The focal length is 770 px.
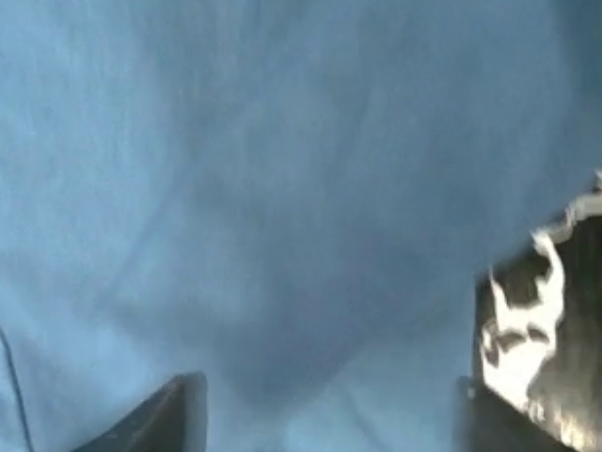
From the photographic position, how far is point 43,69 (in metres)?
0.191

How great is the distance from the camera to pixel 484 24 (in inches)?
6.21

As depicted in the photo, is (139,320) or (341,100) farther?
(139,320)

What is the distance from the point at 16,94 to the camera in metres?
0.195

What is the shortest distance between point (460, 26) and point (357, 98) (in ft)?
0.086

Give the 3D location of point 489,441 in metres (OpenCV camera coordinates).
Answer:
(0.030, 0.034, 0.117)

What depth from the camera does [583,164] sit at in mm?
158

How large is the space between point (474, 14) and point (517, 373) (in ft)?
0.262

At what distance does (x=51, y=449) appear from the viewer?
217 millimetres

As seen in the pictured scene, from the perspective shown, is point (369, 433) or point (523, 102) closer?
point (523, 102)

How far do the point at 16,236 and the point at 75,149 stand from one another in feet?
0.101

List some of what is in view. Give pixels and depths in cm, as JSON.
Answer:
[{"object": "shirt", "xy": [191, 115], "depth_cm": 18.2}]

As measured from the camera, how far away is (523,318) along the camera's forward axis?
6.68 inches

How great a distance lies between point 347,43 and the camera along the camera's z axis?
0.548 ft

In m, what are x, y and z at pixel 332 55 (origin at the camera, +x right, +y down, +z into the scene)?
(0.007, -0.036, 0.169)

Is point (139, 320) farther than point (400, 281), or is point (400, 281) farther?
point (139, 320)

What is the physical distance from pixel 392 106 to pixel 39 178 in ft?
0.304

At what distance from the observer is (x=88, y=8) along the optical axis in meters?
0.183
